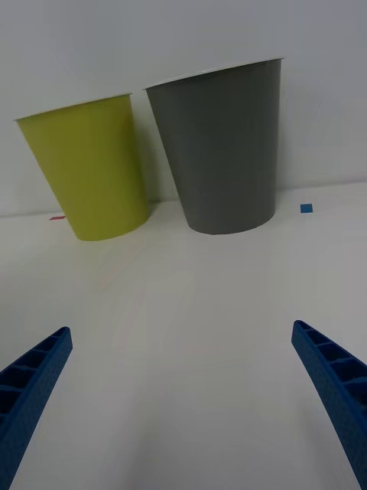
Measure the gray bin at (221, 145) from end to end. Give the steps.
Physical span ≈ 22.9 cm
Opposite edges: (213, 72), (246, 229)
Span in the image = √((246 - 213)² + (229 - 72)²) = 160 px
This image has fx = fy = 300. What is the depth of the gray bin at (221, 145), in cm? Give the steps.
Depth = focal length · physical span / span in the image = 300 · 22.9 / 160 = 42.9 cm
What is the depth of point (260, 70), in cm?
37.1
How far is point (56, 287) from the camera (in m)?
0.440
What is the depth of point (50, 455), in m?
0.221
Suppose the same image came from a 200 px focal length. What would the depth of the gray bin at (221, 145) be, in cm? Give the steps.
Depth = focal length · physical span / span in the image = 200 · 22.9 / 160 = 28.6 cm
